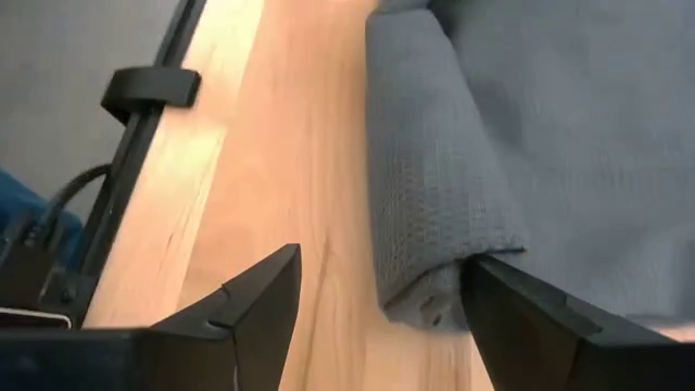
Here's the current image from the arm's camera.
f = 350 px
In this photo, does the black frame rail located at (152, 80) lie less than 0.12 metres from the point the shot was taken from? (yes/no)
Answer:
no
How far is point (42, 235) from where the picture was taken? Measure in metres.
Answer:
The camera is 0.161 metres from point (42, 235).
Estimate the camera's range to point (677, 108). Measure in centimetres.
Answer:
Maybe 19.1 centimetres.
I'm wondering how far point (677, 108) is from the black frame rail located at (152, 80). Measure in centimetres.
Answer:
The distance is about 30.2 centimetres.
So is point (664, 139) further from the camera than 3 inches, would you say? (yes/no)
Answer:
yes
